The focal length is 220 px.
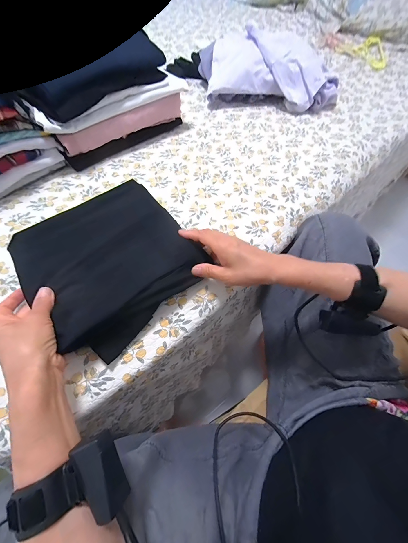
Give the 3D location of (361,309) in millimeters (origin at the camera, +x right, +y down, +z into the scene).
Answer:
(208, 50, 293)

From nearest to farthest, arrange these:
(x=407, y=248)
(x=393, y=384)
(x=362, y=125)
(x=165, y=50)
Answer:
(x=393, y=384)
(x=362, y=125)
(x=165, y=50)
(x=407, y=248)

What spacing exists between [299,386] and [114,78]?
27.61 inches

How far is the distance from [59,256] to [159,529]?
0.366 m

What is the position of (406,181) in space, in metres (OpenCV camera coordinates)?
(1.086, -0.482, 1.190)

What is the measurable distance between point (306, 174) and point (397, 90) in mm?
538

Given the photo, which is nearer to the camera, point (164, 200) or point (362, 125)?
point (164, 200)

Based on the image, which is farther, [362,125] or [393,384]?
[362,125]

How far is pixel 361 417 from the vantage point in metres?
0.326

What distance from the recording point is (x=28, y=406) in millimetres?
207

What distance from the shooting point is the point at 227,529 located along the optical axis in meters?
0.285

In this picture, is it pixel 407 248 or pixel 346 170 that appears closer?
pixel 346 170

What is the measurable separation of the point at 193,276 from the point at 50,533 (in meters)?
0.286

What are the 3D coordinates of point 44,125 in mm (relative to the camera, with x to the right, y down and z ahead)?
(-289, -266, 404)

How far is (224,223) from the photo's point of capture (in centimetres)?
42.3

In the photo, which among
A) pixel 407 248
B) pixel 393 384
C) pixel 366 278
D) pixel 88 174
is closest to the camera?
pixel 366 278

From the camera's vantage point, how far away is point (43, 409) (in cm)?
21.5

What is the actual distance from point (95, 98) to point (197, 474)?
683 mm

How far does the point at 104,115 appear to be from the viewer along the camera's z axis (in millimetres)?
451

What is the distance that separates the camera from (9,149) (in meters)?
0.402

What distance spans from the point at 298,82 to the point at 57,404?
0.850m

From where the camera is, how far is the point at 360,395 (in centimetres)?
35.0

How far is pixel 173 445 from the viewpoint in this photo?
360 millimetres
